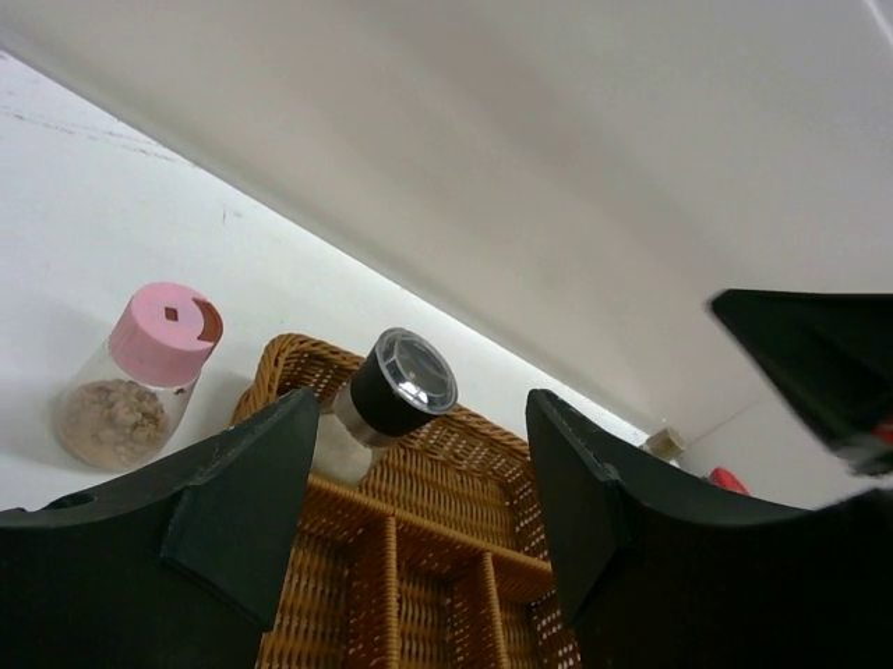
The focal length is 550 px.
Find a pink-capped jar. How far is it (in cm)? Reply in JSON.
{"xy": [122, 407], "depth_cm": 28.4}
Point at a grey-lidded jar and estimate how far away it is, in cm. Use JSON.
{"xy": [401, 386], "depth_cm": 31.0}
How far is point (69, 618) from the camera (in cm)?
5.7
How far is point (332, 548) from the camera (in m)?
0.364
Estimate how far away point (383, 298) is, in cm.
63.7
